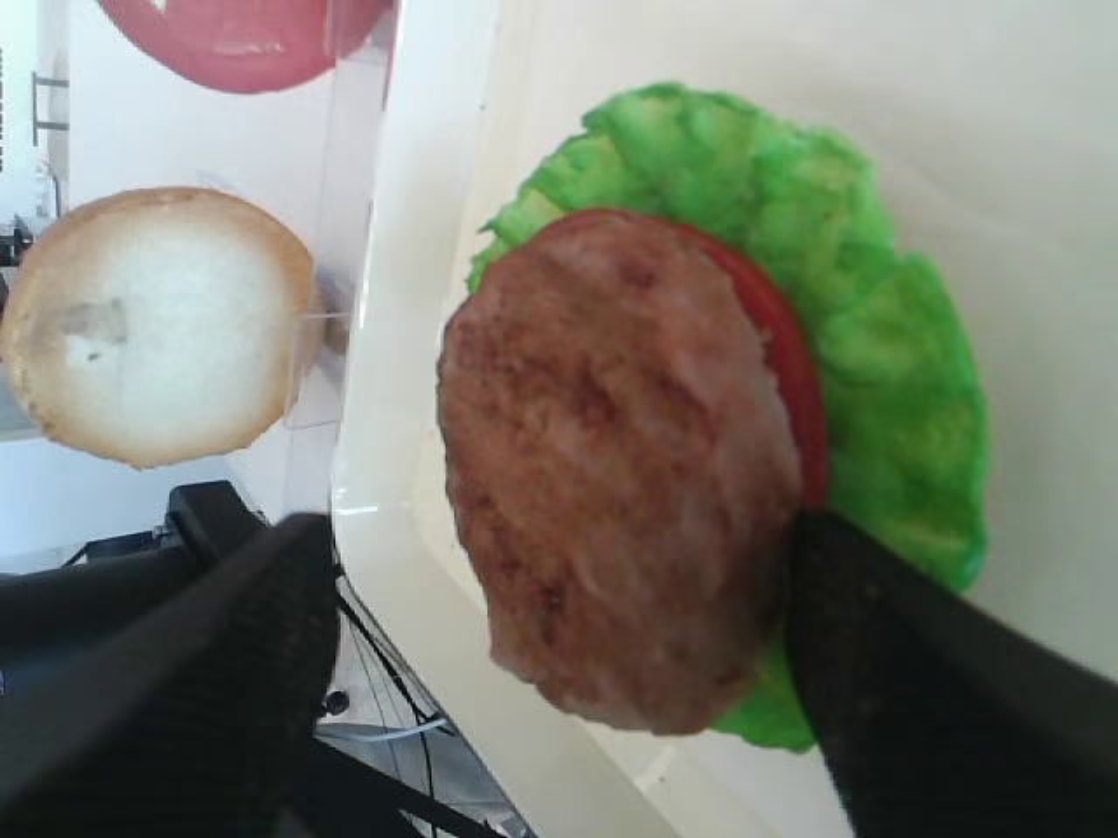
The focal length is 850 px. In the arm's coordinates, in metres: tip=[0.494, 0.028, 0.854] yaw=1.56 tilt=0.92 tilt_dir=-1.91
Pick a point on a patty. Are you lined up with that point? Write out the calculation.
Patty: pixel (614, 507)
Spot straight below the gripper: (596, 556)
Gap right in the picture ≈ 0.003 m
Gap up in the picture ≈ 0.008 m
Picture right, in the arm's axes = (cos(yaw), sin(yaw)) = (cos(1.56), sin(1.56)) = (0.011, 1.000)
Picture up, in the arm's axes = (-sin(yaw), cos(yaw)) = (-1.000, 0.011)
Move = gap right × picture right + gap up × picture up = 0.003 × (0.011, 1.000) + 0.008 × (-1.000, 0.011) = (-0.008, 0.003) m
Target = tip + move = (0.494, 0.028) + (-0.008, 0.003) = (0.486, 0.031) m
Length of the move = √((-0.008)² + 0.003²) = 0.009 m
Lined up (within 0.02 m)? 0.009 < 0.02, so yes
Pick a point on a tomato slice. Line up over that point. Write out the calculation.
Tomato slice: pixel (788, 357)
Spot straight below the gripper: (596, 556)
Gap right in the picture ≈ 0.012 m
Gap up in the picture ≈ 0.029 m
Picture right, in the arm's axes = (cos(yaw), sin(yaw)) = (cos(1.56), sin(1.56)) = (0.011, 1.000)
Picture up, in the arm's axes = (-sin(yaw), cos(yaw)) = (-1.000, 0.011)
Move = gap right × picture right + gap up × picture up = 0.012 × (0.011, 1.000) + 0.029 × (-1.000, 0.011) = (-0.029, 0.012) m
Target = tip + move = (0.494, 0.028) + (-0.029, 0.012) = (0.465, 0.040) m
Length of the move = √((-0.029)² + 0.012²) = 0.031 m
Lined up before moving (within 0.02 m)? 0.031 ≥ 0.02, so no
